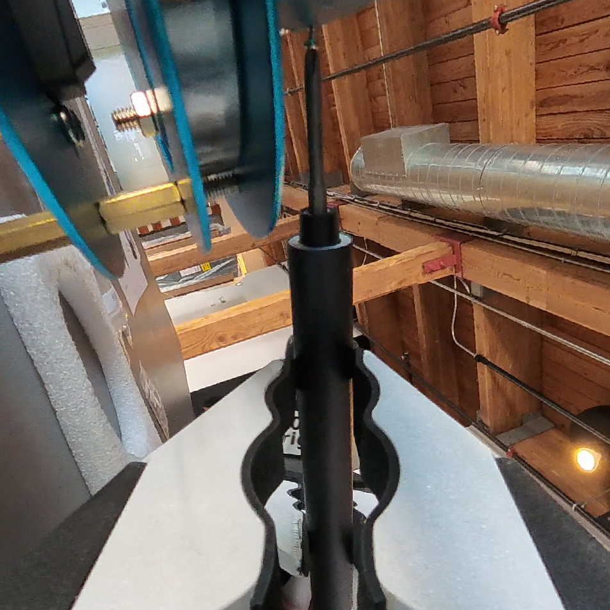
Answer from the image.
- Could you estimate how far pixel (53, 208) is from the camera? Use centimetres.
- about 6.9 cm
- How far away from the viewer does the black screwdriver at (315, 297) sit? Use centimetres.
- about 12.6 cm
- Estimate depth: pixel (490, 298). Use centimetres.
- about 346.0 cm
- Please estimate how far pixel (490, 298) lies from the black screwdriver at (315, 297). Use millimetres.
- about 3560 mm
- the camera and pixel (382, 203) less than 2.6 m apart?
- no
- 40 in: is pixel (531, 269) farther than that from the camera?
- yes
